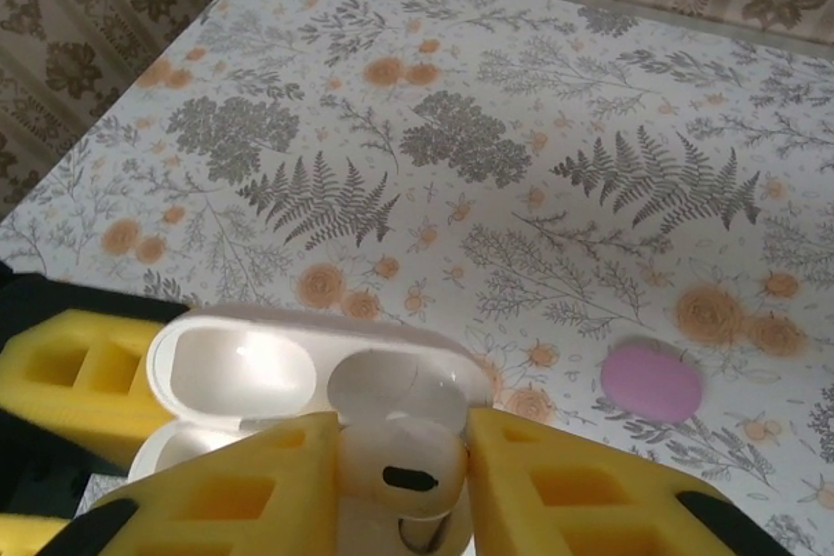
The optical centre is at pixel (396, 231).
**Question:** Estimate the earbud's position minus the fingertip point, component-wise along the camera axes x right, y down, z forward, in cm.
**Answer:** (0.0, -0.1, -1.3)

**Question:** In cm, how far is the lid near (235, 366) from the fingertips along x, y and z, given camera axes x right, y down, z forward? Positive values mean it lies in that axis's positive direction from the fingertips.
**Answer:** (-2.9, -1.2, -0.1)

